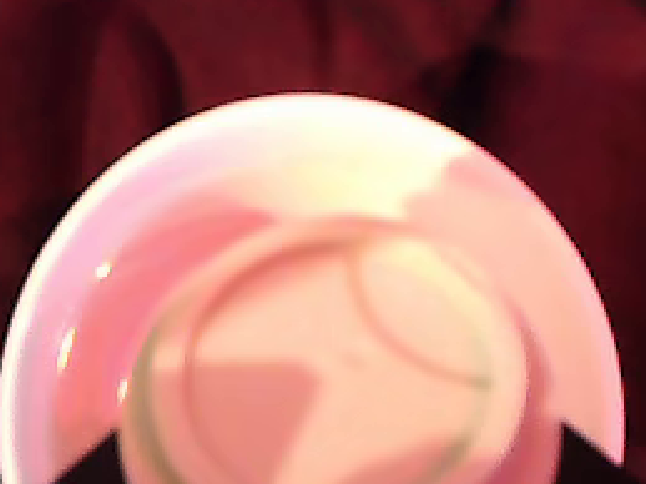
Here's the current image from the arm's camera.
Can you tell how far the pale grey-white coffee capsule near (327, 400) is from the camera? Around 8.8 centimeters.
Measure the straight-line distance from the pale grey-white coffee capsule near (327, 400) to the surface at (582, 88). Estimated: 16.5 centimeters.
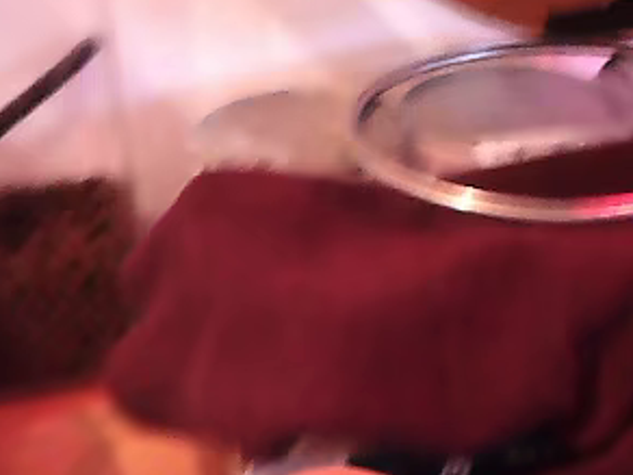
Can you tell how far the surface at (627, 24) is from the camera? Around 35.7 centimeters.
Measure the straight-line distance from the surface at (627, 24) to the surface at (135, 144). Estimated: 28.4 centimeters.
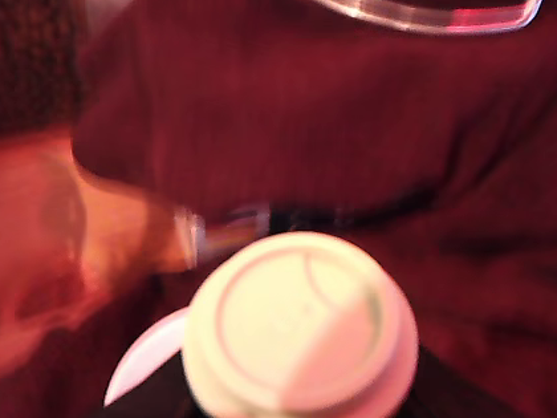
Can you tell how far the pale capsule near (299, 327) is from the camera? Around 8.8 centimeters.
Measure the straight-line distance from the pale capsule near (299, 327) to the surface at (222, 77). Estimated: 18.2 centimeters.
